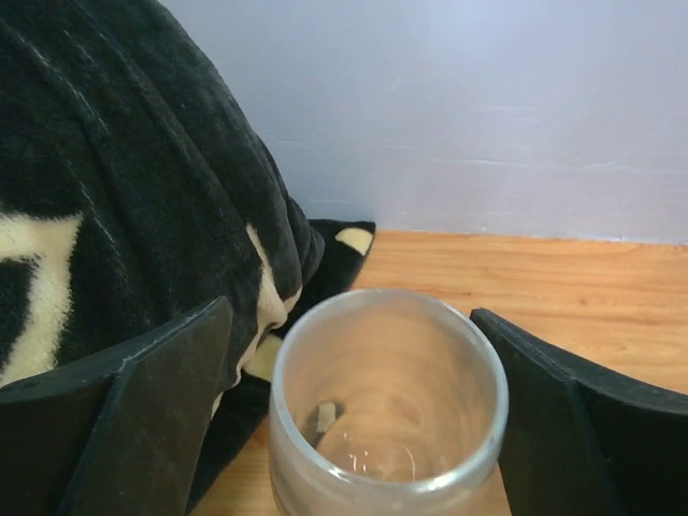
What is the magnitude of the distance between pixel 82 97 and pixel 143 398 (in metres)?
0.112

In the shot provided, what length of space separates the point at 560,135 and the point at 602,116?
1.44 inches

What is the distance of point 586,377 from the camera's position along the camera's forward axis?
0.085m

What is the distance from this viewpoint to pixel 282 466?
0.330 feet

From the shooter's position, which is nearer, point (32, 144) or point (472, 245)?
point (32, 144)

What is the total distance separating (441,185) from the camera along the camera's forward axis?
0.424 m

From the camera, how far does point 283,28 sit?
0.342 meters

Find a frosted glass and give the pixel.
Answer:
[387, 430]

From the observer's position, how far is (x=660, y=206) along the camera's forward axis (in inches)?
16.65

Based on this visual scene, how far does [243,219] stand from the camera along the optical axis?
217 millimetres

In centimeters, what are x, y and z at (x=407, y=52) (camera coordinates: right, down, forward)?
(4.8, -17.5, 34.7)

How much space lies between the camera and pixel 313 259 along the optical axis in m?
0.354

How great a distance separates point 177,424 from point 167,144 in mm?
113

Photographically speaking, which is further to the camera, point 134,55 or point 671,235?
point 671,235

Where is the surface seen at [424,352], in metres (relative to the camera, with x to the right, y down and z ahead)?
(0.022, 0.028, 0.128)

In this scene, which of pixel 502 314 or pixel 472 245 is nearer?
pixel 502 314

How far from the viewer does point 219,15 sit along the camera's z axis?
0.337 m

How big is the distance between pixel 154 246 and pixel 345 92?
0.266m
